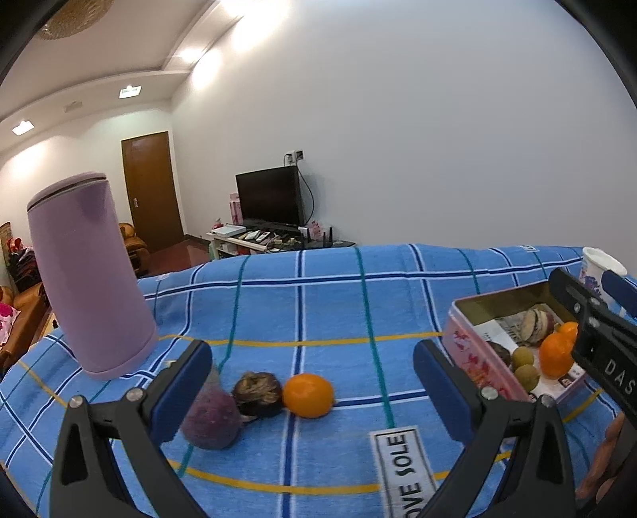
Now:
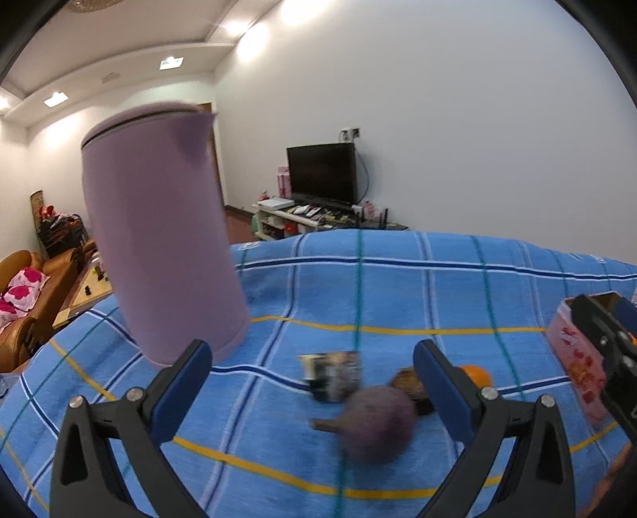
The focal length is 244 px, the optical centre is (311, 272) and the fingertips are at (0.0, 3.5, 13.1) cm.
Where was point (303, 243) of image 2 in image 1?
[198, 272]
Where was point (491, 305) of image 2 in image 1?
[370, 314]
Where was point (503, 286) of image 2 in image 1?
[386, 294]
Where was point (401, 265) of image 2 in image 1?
[275, 284]
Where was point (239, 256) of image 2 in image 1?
[155, 286]
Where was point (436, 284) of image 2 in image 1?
[308, 298]
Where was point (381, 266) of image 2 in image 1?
[257, 286]
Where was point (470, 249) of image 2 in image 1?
[351, 261]
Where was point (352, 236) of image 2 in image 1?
[238, 262]
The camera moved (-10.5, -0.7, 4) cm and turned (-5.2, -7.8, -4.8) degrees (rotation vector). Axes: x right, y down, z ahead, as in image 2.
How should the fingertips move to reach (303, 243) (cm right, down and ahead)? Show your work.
Same point in image 1: (198, 272)
Lens distortion: too large to triangulate
Depth ≈ 30.5 cm
Right of the camera = (x − centre x) × depth / focal length = (303 − 311) × 30.5 / 244 = -1.0 cm
Down from the camera = (y − centre y) × depth / focal length = (243 − 272) × 30.5 / 244 = -3.6 cm
Offset = (right, down, depth) − fingertips = (-1.0, -3.6, 30.5) − (0.0, 3.5, 13.1) = (-1.0, -7.1, 17.4) cm
Is that point where the fingertips would close? no
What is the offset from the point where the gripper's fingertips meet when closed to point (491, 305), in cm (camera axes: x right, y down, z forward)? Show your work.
Same point in image 1: (370, 314)
Lens distortion: too large to triangulate
Depth ≈ 22.2 cm
Right of the camera ≈ 20.6 cm
Down from the camera ≈ 3.8 cm
Offset = (right, down, depth) − fingertips = (20.6, 3.8, 22.2) − (0.0, 3.5, 13.1) = (20.6, 0.3, 9.1) cm
Is that point where the fingertips would close? no
